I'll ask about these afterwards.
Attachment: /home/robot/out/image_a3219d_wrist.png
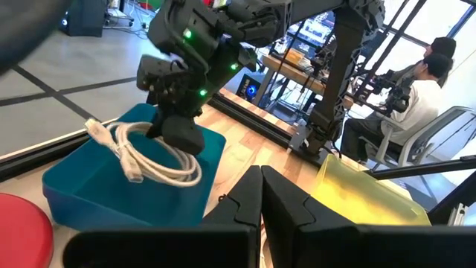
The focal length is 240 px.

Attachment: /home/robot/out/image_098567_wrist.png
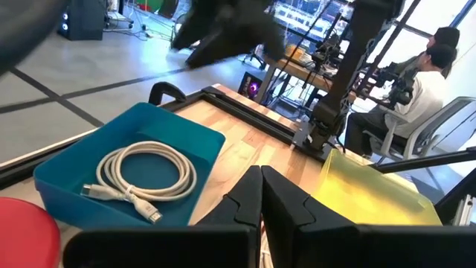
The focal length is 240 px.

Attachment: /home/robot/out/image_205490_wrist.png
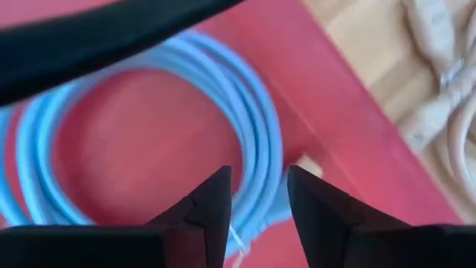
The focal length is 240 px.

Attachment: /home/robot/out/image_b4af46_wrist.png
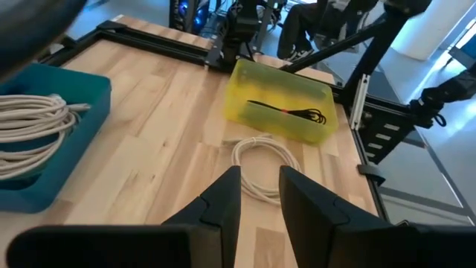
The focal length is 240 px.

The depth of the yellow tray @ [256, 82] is 26.3 inches.
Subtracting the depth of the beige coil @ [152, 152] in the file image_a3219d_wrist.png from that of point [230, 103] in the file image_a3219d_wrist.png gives 12.7 inches.
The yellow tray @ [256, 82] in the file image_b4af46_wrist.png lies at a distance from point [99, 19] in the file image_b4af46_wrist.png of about 111.0 inches.
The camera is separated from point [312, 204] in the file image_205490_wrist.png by 3.1 inches.
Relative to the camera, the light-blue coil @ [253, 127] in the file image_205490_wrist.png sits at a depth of 5.0 inches.
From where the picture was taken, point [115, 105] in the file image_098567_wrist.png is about 85.8 inches away.
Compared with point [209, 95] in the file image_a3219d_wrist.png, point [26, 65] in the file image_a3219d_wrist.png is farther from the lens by 69.3 inches.
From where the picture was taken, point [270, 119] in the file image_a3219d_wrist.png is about 32.7 inches away.
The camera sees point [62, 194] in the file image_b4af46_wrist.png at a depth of 13.6 inches.
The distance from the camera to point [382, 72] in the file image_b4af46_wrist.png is 133.7 inches.
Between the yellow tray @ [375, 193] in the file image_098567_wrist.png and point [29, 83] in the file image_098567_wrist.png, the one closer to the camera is the yellow tray @ [375, 193] in the file image_098567_wrist.png.
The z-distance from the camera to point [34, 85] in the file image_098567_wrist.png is 78.7 inches.
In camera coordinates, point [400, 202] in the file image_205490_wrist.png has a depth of 6.2 inches.
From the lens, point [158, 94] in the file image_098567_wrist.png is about 25.8 inches away.
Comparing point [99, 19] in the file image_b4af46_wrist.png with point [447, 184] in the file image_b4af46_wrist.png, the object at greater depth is point [99, 19] in the file image_b4af46_wrist.png.
